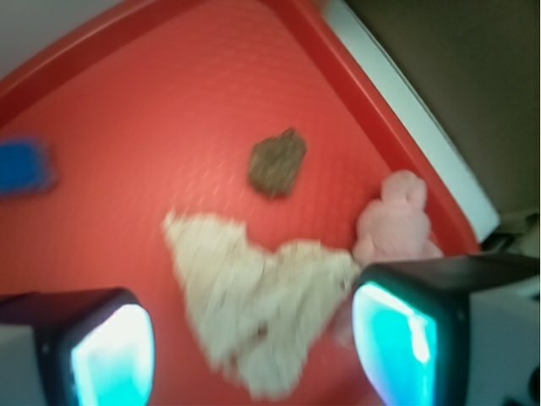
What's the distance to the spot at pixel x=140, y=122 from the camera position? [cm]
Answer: 18.3 cm
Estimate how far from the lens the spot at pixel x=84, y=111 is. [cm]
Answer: 18.0 cm
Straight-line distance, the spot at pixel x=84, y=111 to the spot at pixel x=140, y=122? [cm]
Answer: 3.9 cm
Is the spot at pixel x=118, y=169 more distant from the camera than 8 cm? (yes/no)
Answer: Yes
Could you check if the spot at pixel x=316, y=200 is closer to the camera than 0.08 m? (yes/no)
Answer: No
